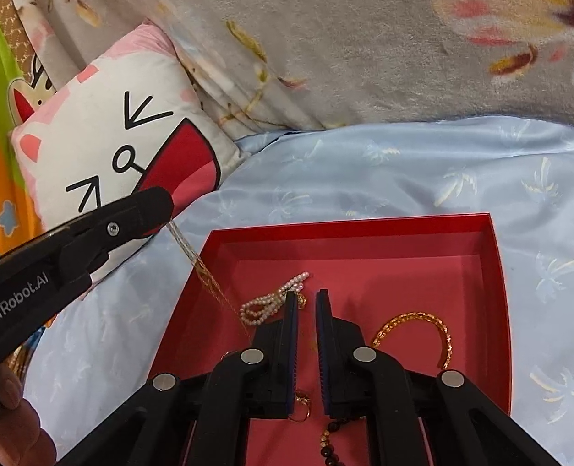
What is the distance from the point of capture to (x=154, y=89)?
0.337 metres

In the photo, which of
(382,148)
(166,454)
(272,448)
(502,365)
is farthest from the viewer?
(382,148)

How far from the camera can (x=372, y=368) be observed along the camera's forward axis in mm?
65

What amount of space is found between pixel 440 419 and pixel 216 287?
23.7 cm

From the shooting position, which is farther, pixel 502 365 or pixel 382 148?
pixel 382 148

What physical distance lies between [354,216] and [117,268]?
1.195 ft

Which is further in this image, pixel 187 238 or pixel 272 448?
pixel 187 238

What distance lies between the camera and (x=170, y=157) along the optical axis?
352 mm

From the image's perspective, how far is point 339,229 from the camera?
0.706 feet

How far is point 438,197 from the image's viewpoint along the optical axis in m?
0.219

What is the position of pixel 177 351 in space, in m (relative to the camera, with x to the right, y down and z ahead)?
(-0.094, 0.100, 0.214)

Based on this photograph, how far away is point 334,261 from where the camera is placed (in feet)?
0.796

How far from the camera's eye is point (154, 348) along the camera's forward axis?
262 millimetres

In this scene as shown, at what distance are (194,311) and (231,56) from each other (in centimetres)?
31.4

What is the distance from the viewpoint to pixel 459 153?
230mm

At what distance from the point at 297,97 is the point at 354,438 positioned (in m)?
0.367

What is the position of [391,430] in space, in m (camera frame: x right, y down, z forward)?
(0.021, 0.041, 0.045)

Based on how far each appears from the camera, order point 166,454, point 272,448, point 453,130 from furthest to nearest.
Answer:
1. point 453,130
2. point 272,448
3. point 166,454

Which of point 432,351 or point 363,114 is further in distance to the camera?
point 363,114

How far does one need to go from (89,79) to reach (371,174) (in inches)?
16.92

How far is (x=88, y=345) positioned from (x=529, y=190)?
0.545 metres

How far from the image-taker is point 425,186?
23.0 centimetres

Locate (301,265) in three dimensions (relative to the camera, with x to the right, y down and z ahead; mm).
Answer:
(13, 29, 254)
